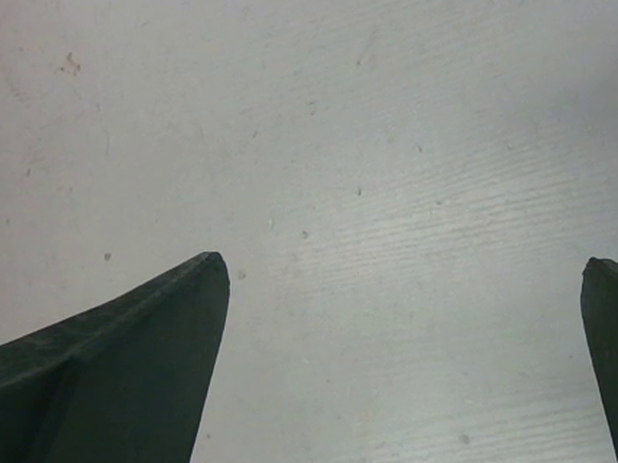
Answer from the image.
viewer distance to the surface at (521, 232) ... 0.286 m
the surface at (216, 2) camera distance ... 0.374 m
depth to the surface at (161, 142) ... 0.386 m
